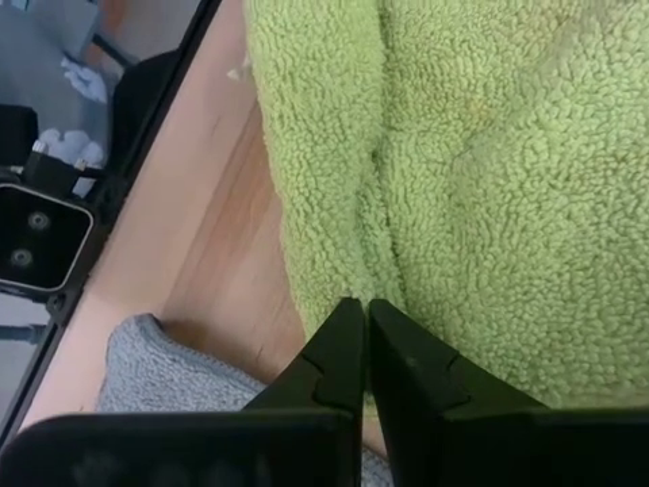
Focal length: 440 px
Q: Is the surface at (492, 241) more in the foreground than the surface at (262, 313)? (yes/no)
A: yes
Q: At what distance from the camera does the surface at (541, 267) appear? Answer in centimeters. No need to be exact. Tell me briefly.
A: Maybe 11 cm.
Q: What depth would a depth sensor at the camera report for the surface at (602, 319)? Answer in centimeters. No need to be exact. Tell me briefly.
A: Close to 10 cm.
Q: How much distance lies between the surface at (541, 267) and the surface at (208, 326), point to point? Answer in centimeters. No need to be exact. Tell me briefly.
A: Close to 11 cm.
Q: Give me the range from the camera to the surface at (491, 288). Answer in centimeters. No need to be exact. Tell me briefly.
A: The depth is 11 cm.
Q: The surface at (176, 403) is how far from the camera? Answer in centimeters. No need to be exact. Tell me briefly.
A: I'd say 15 cm.
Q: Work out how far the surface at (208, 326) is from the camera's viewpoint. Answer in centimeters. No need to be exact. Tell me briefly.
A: Estimated at 16 cm.
